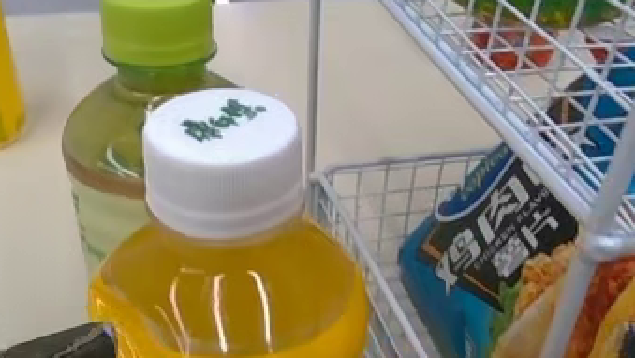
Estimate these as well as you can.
Q1. If a depth map placed the lime cap seen at column 158, row 12 at the distance where the white bottle cap seen at column 223, row 173 really is, would the mapped distance for the lime cap seen at column 158, row 12 be too high or too low?
Options: too high | too low
A1. too low

Q2. Moving the lime cap seen at column 158, row 12 away from the photo's centre by pushing: which side is the pusher on, left or right?
Options: right | left
A2. right

